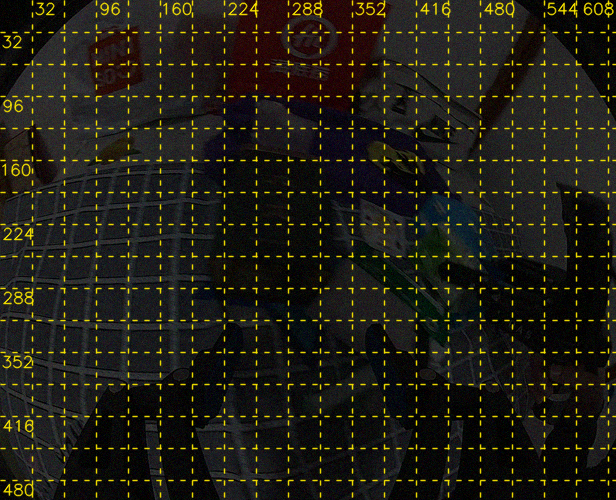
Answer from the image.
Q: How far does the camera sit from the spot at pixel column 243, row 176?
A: 16.3 cm
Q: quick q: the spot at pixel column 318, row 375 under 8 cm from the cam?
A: No
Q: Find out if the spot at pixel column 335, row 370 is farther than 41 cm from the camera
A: No
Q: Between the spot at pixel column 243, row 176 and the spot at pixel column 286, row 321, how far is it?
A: 11.6 cm
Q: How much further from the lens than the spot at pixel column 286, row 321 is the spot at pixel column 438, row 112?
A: 17.2 cm
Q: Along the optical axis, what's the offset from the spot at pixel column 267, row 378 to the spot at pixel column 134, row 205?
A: 2.8 cm
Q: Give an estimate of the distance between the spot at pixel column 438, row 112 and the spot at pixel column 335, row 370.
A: 51.1 cm
